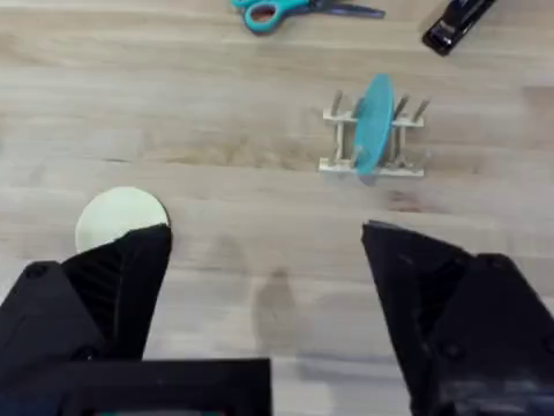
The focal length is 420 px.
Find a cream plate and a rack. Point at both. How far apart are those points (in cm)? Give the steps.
Cream plate: at (114, 214), depth ≈ 53.1 cm
Rack: at (339, 142), depth ≈ 53.2 cm
Difference across the image ≈ 29.7 cm
Depth difference = 53.2 − 53.1 = 0.1 cm
Distance = √(difference across the image² + depth difference²) = √(29.7² + 0.1²) = 29.7 cm
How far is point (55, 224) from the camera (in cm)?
53.1
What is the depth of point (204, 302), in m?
0.499
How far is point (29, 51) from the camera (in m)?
0.599
